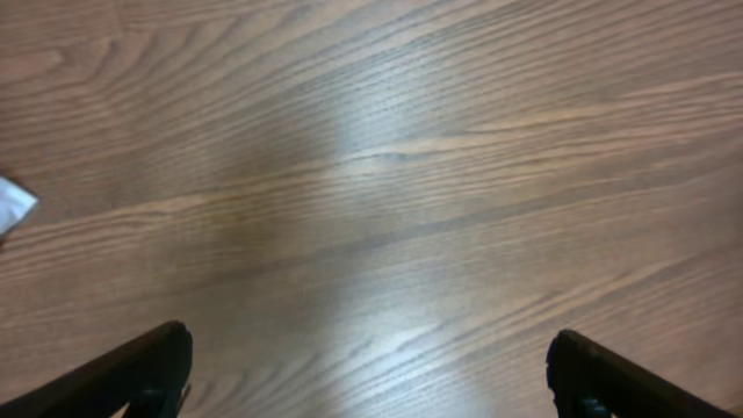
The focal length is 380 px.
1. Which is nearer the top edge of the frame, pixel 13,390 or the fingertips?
the fingertips
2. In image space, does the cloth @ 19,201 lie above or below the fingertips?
above
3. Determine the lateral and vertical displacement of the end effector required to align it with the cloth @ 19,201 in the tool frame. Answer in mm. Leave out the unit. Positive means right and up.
-262, -44
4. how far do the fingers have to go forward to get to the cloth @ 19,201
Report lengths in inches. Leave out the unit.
7.1
